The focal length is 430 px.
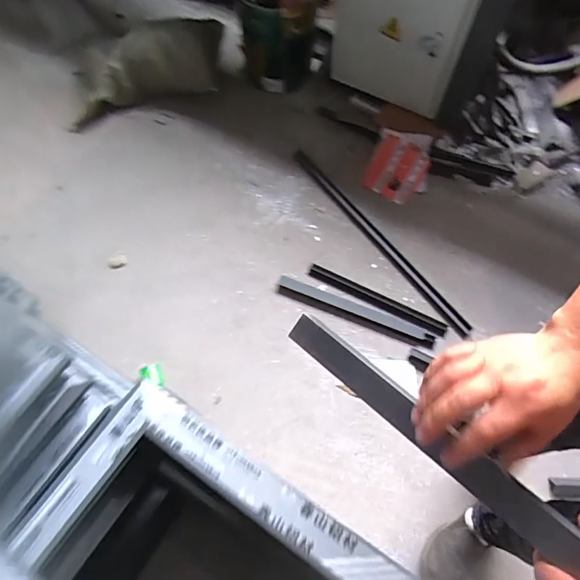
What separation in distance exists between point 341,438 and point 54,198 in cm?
120.8

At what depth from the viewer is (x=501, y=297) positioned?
130.6 cm

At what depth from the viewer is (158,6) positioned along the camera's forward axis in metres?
1.987

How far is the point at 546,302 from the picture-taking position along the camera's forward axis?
1305mm

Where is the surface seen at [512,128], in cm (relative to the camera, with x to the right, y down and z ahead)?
(76.8, -55.7, 146.7)

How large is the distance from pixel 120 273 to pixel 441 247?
3.337ft

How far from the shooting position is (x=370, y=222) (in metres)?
1.377

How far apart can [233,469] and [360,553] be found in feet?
0.549

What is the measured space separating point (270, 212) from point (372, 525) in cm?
95.1

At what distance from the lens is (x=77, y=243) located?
137.6 centimetres

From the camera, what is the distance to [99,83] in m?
1.536

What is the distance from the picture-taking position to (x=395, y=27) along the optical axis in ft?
4.237

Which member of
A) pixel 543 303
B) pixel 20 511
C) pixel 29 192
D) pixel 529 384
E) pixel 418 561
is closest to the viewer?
pixel 529 384

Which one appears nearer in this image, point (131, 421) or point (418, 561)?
point (131, 421)

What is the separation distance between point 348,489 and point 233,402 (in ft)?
1.193

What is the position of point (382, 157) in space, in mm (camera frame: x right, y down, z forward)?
(350, -498, 1608)

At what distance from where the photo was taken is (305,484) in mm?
1071

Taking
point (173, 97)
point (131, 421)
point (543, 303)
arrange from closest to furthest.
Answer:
point (131, 421) → point (543, 303) → point (173, 97)

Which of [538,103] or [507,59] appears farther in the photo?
[538,103]

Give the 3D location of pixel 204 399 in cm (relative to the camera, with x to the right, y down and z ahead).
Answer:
(-23.1, 29.4, 116.2)

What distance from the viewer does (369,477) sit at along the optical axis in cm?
108.6

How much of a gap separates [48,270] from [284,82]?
1047 mm

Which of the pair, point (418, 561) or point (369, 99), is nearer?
point (418, 561)
